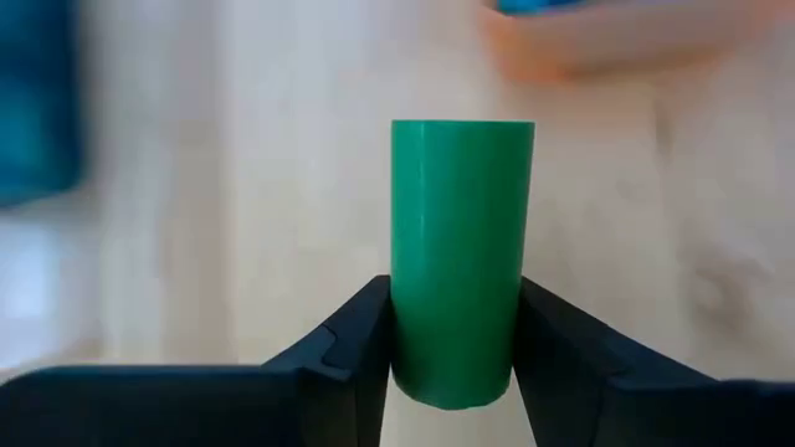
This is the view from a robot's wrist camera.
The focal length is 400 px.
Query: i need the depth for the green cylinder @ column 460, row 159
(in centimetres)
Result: I'd estimate 7.5 cm.
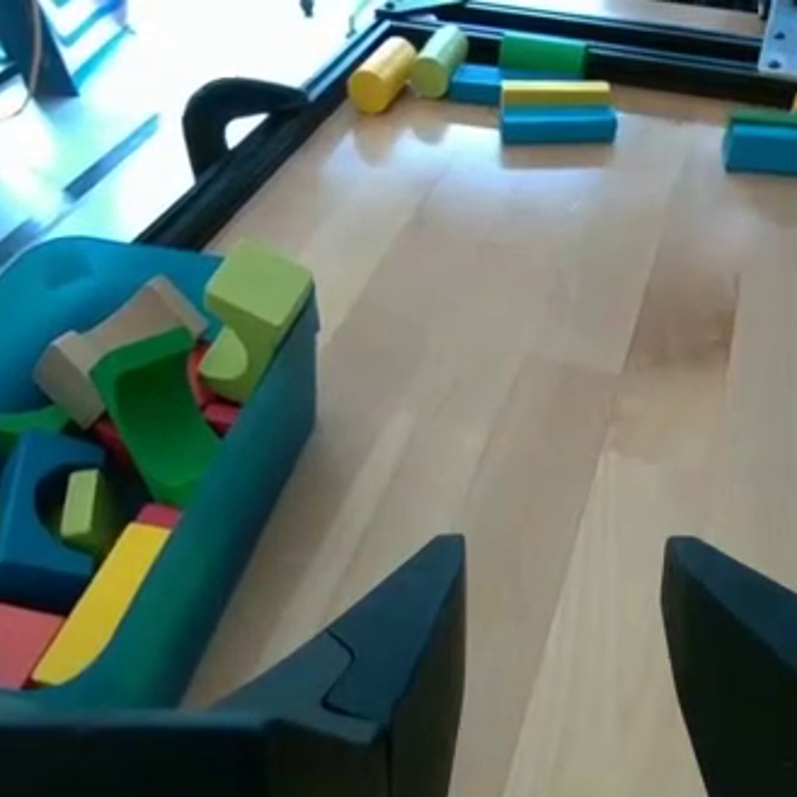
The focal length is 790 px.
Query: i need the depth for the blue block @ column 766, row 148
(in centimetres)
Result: I'd estimate 48.6 cm.
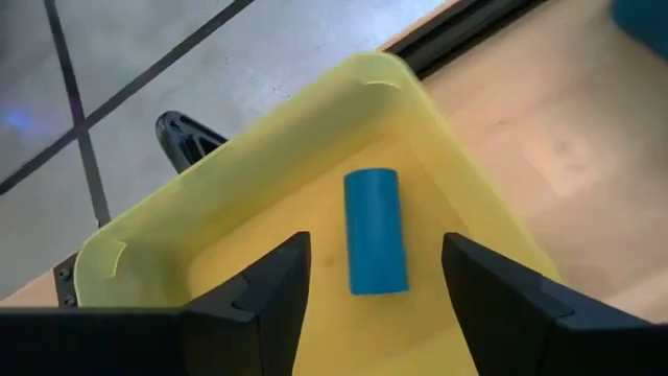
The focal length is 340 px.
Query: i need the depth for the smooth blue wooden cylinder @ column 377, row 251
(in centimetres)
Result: I'd estimate 16.2 cm.
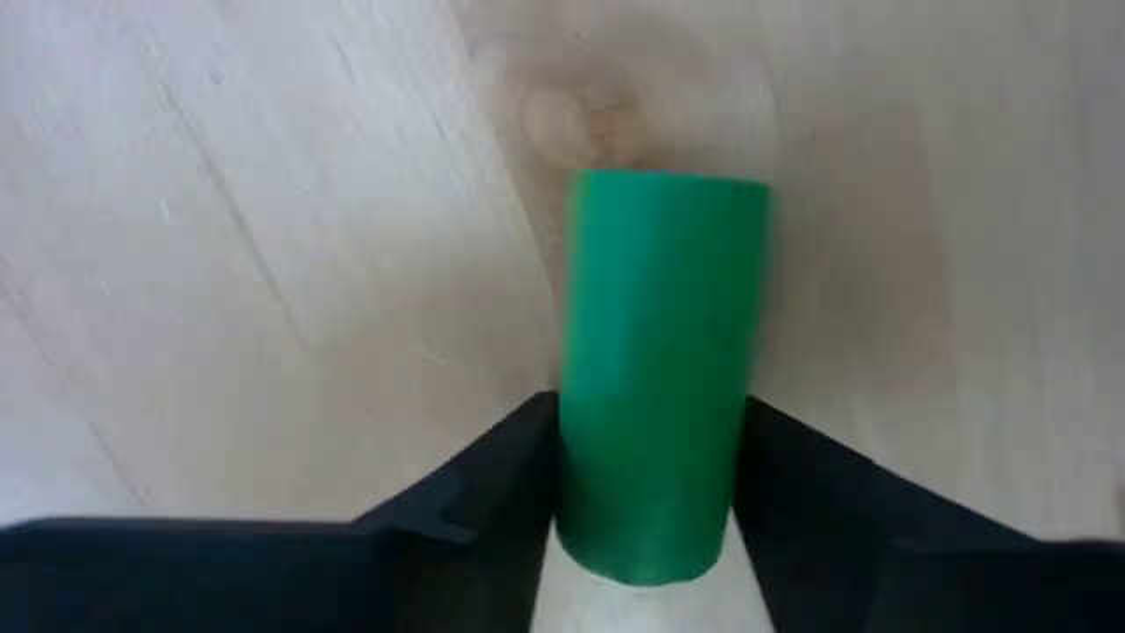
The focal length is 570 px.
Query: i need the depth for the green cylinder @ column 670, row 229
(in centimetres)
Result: I'd estimate 7.5 cm.
